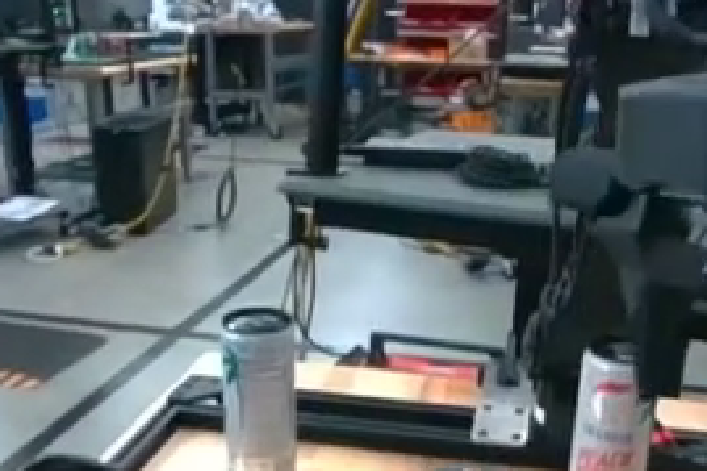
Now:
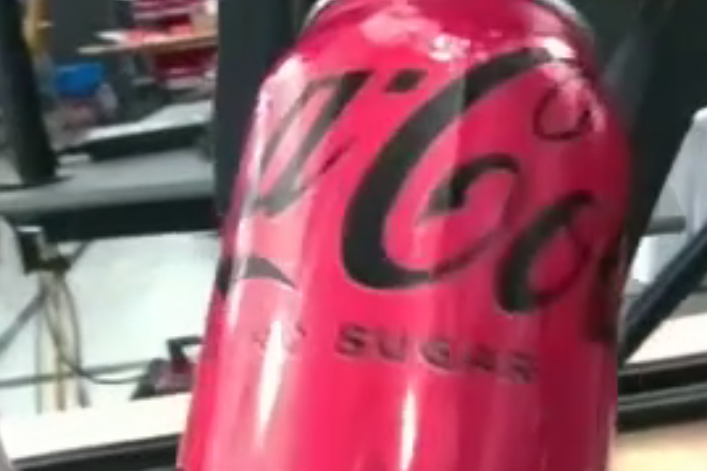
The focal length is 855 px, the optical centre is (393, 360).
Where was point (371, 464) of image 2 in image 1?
moved
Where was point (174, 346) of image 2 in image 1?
[376, 338]
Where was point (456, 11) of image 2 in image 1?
moved
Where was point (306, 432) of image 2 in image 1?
moved
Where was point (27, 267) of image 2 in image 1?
[293, 239]
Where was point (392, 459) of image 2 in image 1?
moved
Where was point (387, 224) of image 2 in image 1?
moved
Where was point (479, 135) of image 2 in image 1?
moved
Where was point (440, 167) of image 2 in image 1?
moved
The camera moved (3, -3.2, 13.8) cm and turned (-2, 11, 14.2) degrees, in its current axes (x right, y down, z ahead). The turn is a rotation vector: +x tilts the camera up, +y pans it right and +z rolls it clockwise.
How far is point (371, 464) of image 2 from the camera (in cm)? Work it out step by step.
In image 1: it moved, so can't triangulate
Estimated depth ≈ 10.0 cm
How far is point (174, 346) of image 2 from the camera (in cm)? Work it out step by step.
In image 1: (376, 338)
Lens distortion: small
Corrected for the turn = (376, 338) rotated by (2, -11, -14.2) degrees = (202, 333)
Disparity in x = 202 - 174 = 28 px
Pixels from centre = 202 - 393 = -191 px
Depth = (focal length × move right - pixels from centre × move ahead) / disparity = (855 × 3 - (-191) × 13.8) / 28 = (2565 - (-2635.8)) / 28 = 5200.8 / 28 = 185.7 cm
